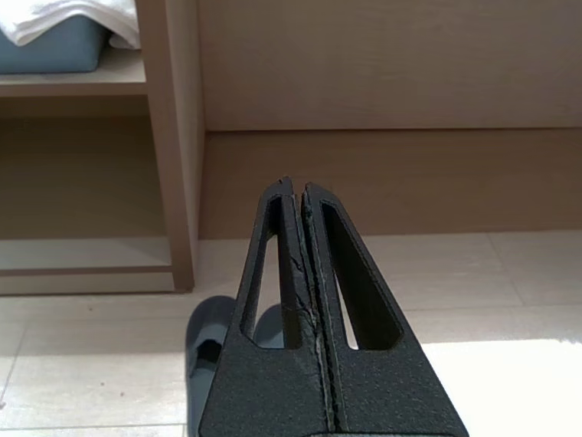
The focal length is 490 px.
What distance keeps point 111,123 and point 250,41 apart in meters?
0.381

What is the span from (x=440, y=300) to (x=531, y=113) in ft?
2.267

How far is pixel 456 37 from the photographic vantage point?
1177 mm

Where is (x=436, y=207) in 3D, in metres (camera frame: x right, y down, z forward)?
(0.320, -0.025, 1.118)

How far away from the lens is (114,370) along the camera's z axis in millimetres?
789

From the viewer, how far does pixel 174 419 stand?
739 millimetres

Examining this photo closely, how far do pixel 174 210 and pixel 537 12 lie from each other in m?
0.958

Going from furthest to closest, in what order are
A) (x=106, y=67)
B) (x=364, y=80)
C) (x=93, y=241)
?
1. (x=364, y=80)
2. (x=93, y=241)
3. (x=106, y=67)

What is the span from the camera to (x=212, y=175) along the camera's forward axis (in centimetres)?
115.7

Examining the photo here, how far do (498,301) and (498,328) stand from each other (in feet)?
0.208

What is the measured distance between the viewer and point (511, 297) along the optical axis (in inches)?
37.39

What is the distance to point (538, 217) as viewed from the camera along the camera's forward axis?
43.78 inches

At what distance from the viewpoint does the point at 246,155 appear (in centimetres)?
121.6

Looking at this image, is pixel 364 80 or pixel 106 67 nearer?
pixel 106 67

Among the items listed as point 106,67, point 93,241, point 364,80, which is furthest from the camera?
point 364,80

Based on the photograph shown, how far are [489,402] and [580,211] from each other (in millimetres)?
558

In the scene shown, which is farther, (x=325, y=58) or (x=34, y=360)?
(x=325, y=58)

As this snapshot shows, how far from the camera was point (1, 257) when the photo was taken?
0.847 metres

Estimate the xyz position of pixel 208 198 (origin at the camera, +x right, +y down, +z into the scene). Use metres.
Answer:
(-0.186, -0.044, 1.095)

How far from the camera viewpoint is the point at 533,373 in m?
0.840

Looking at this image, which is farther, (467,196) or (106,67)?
(467,196)

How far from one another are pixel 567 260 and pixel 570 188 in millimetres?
248

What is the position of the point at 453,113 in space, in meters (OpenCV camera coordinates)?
(0.423, -0.276, 1.315)
